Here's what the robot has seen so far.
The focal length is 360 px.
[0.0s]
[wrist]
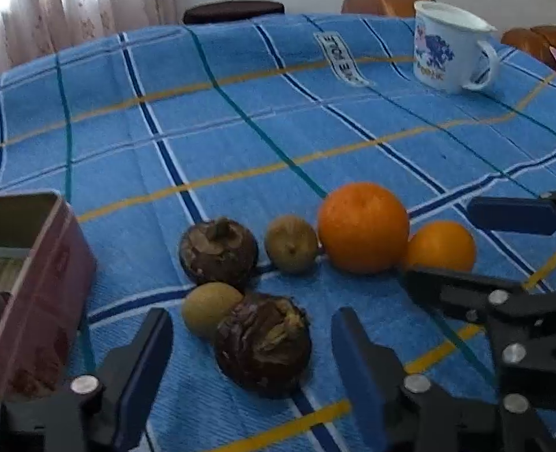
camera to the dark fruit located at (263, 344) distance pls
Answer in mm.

117 mm

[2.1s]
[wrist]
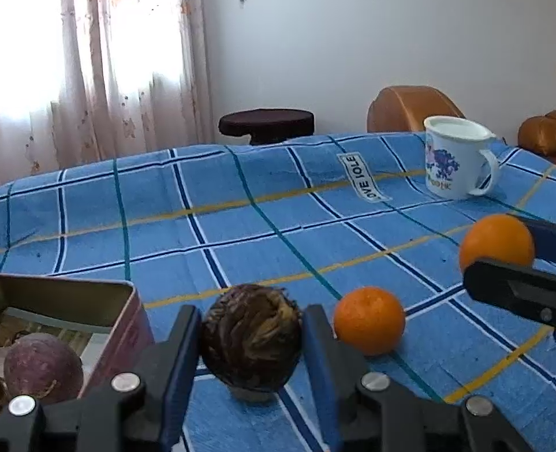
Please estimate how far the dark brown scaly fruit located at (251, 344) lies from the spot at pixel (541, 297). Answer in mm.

103 mm

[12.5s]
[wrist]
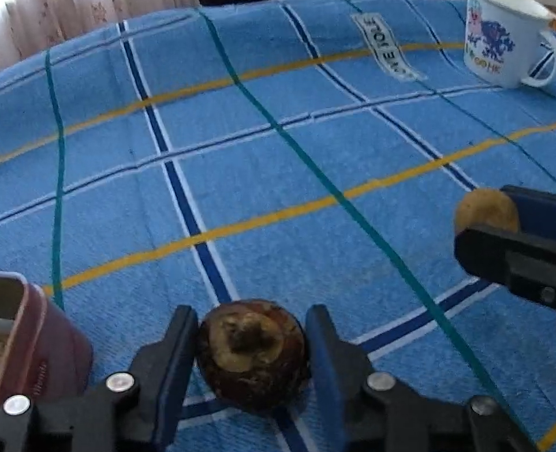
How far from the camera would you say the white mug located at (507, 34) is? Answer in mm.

248 mm

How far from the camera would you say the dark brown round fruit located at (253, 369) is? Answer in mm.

101 mm

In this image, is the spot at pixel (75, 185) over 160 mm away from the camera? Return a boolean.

True

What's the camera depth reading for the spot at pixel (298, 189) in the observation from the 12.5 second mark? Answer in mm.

191 mm

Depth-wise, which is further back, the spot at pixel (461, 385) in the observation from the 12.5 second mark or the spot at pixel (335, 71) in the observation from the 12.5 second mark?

The spot at pixel (335, 71) in the observation from the 12.5 second mark

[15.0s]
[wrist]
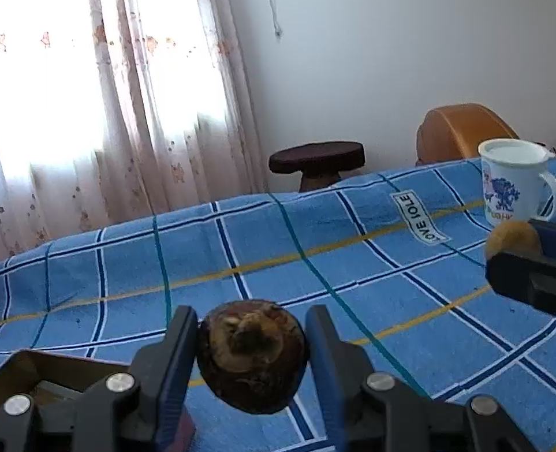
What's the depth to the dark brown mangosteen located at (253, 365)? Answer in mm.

101 mm

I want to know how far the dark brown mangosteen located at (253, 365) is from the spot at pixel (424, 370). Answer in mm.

162 mm

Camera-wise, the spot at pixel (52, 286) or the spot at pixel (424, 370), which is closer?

The spot at pixel (424, 370)

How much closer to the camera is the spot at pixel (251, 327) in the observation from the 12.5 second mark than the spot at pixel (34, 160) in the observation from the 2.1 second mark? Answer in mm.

926 mm

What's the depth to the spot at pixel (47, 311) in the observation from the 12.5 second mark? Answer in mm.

103 mm

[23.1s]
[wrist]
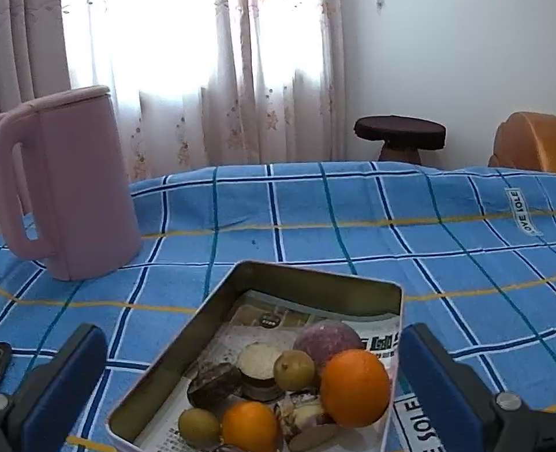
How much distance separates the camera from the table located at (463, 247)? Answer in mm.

404 mm

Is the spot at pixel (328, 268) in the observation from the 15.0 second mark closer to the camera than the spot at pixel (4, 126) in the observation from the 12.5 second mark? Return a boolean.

False

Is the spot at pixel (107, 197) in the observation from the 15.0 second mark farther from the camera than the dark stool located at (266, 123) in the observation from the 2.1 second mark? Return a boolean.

False

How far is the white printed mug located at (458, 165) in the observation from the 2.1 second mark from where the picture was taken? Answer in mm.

415 mm

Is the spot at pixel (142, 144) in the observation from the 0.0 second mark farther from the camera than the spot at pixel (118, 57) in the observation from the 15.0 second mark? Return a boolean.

False

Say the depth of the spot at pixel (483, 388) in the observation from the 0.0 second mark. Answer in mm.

125 mm

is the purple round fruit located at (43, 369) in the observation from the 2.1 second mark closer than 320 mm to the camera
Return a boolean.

True

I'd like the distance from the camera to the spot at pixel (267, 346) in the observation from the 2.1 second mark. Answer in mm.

107 mm

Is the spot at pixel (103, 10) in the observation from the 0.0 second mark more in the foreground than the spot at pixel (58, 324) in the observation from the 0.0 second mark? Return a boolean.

False

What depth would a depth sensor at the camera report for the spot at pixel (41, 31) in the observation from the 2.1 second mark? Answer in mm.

941 mm

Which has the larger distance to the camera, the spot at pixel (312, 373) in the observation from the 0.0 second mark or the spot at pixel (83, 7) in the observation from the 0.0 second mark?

The spot at pixel (83, 7) in the observation from the 0.0 second mark

